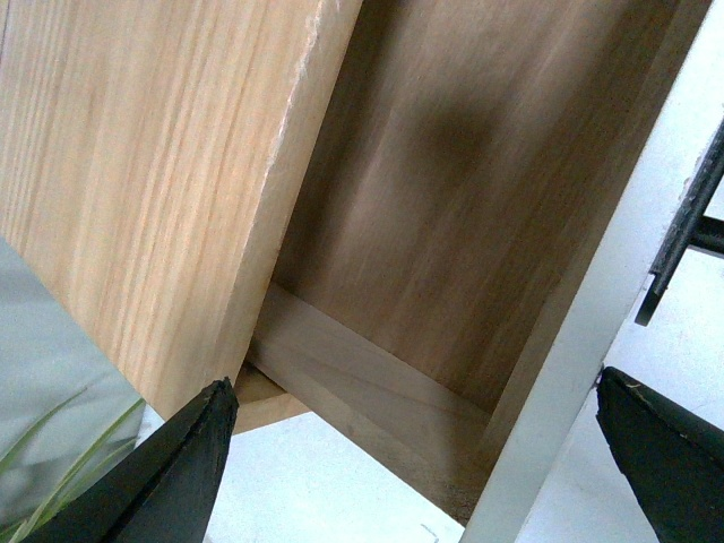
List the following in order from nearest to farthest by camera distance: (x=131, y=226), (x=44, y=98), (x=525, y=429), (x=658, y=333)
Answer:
(x=525, y=429), (x=131, y=226), (x=44, y=98), (x=658, y=333)

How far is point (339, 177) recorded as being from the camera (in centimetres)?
20.6

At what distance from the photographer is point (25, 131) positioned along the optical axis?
202 millimetres

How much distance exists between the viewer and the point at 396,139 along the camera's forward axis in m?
0.190

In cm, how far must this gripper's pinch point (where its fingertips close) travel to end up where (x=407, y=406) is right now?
4.8

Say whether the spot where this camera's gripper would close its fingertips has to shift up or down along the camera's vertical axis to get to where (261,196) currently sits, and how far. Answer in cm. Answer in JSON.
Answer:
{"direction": "up", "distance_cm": 4.1}

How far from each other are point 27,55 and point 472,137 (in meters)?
0.201

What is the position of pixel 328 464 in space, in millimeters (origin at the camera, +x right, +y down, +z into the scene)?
(-27, 150, 363)

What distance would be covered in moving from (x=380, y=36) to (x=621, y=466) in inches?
7.18

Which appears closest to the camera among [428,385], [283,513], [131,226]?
[131,226]

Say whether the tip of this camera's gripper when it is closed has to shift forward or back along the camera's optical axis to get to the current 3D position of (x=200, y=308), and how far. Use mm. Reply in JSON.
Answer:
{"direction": "forward", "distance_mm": 21}

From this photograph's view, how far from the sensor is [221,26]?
121mm

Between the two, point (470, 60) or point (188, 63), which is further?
point (470, 60)

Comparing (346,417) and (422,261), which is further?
(422,261)

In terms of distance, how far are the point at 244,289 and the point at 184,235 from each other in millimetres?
27

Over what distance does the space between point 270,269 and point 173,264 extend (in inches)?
1.25

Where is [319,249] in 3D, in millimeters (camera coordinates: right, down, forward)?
(-20, -13, 212)

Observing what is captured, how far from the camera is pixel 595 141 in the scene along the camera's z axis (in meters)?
0.146

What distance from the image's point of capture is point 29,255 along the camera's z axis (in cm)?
19.5

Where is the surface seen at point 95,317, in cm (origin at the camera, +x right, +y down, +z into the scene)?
(-9.4, 1.4, 15.7)

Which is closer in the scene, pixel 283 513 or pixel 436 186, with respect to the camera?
pixel 436 186

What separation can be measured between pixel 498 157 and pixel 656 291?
0.277 feet

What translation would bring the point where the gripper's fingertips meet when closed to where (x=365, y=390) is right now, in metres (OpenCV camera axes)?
(-0.008, 0.015, 0.043)

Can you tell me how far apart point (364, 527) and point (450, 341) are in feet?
0.775

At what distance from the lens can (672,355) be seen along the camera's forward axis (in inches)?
9.17

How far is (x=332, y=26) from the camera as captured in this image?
0.104 m

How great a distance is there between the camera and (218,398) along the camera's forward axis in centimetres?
9.2
